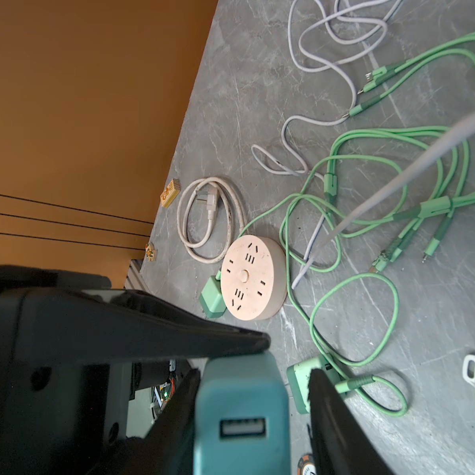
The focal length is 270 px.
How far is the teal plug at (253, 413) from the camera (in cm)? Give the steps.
Actual size ≈ 2.5 cm
Endpoints: (194, 413), (288, 413)
Apparent size = 288 - 194 = 94 px
Depth = focal length * actual size / apparent size = 270 * 2.5 / 94 = 7.2 cm
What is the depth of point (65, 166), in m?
0.551
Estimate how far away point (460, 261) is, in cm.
20.7
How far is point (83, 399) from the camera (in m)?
0.109
